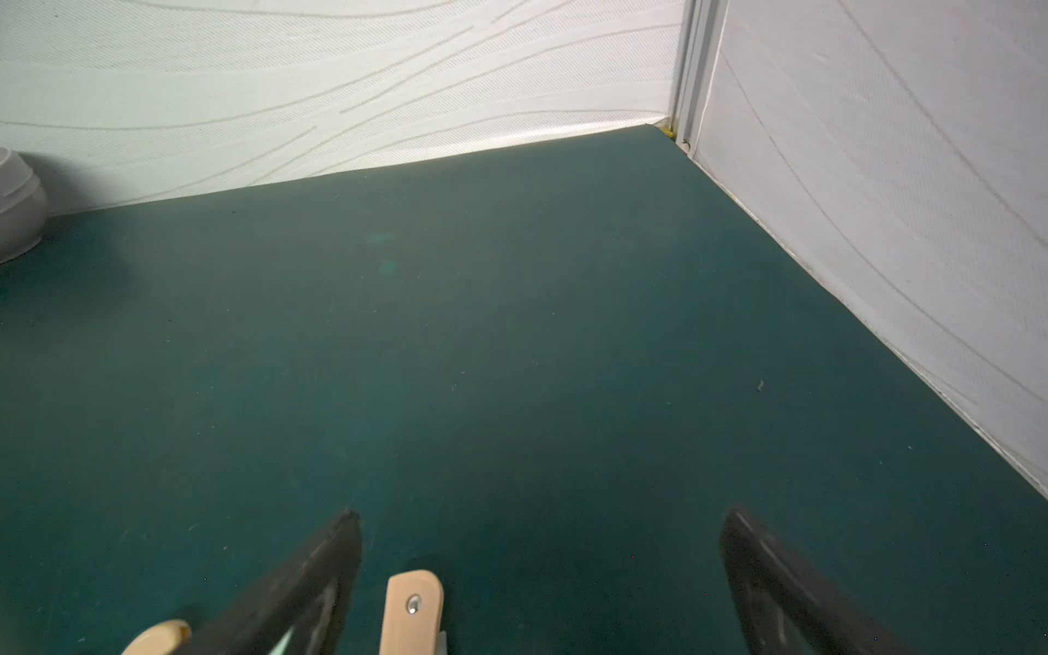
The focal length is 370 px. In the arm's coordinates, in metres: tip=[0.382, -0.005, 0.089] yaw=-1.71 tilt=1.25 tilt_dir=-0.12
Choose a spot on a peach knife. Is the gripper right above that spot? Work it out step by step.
Peach knife: pixel (411, 614)
Going straight down, the gripper lands at: (537, 602)
Gap right in the picture ≈ -0.050 m
Gap up in the picture ≈ -0.005 m
Picture right, in the arm's axes = (cos(yaw), sin(yaw)) = (cos(-1.71), sin(-1.71)) = (-0.139, -0.990)
Picture up, in the arm's axes = (-sin(yaw), cos(yaw)) = (0.990, -0.139)
Move = gap right × picture right + gap up × picture up = -0.050 × (-0.139, -0.990) + (-0.005) × (0.990, -0.139) = (0.002, 0.050) m
New position = tip + move = (0.382, -0.005) + (0.002, 0.050) = (0.384, 0.045) m
Length of the move = √(0.002² + 0.050²) = 0.050 m
Lined up (within 0.02 m)? 0.050 ≥ 0.02, so no
